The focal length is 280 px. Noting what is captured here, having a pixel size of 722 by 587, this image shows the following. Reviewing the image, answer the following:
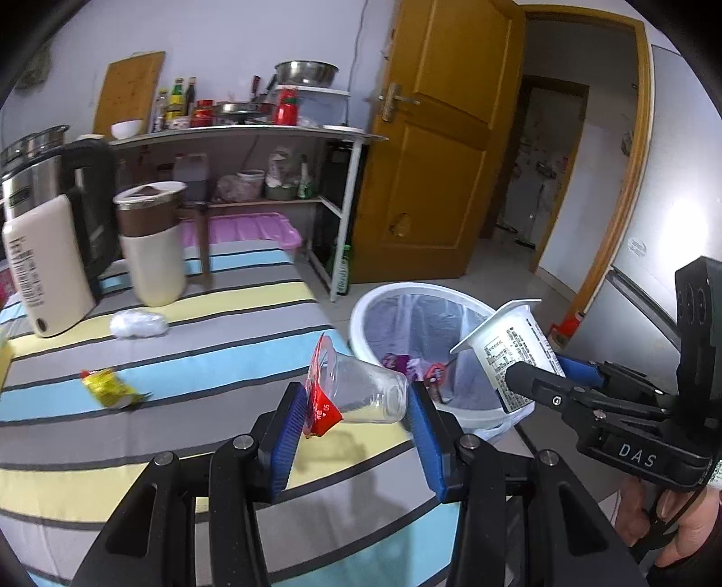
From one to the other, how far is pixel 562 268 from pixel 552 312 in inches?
25.47

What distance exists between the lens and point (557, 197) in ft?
5.98

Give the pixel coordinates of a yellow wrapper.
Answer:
(108,386)

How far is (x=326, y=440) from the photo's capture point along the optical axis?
196 millimetres

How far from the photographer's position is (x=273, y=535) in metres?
0.13

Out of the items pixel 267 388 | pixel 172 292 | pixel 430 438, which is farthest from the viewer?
pixel 172 292

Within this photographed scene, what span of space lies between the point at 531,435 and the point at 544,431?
0.08m

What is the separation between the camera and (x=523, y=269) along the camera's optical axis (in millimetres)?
2278

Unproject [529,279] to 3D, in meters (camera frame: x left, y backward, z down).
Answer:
(-1.520, -2.099, -0.321)

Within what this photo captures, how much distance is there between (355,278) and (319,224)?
33.5cm

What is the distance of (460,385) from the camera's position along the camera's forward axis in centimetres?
41.9

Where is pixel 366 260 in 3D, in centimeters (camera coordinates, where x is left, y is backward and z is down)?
(-4.3, -134.1, -26.8)

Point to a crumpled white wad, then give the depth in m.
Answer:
[138,324], 0.222 m

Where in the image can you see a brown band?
(147, 221)

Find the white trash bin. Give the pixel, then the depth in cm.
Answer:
(361,312), 32.8 cm

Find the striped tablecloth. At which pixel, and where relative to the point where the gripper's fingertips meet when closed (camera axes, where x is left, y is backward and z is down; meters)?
(181, 434), offset (0.136, -0.038, 0.057)

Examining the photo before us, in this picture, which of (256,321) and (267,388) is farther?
(256,321)

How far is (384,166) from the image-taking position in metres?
1.07

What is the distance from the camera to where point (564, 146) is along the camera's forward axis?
2143 mm

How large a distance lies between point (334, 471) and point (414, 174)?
1.27 m

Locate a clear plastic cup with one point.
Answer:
(368, 391)

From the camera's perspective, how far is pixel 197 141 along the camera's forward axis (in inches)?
34.84

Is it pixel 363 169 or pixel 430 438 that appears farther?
pixel 363 169
